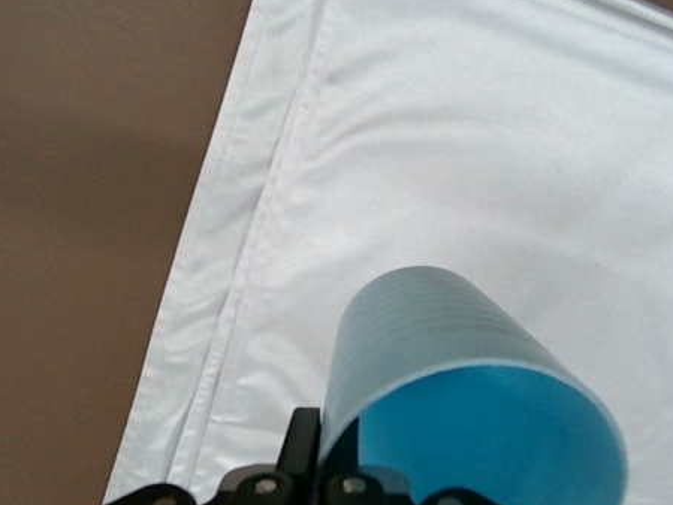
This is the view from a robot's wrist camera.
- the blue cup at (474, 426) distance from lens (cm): 20.7
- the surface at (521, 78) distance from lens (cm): 37.3
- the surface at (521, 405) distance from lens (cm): 19.6
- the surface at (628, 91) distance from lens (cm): 37.8
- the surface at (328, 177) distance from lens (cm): 38.7
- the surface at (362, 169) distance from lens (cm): 38.7
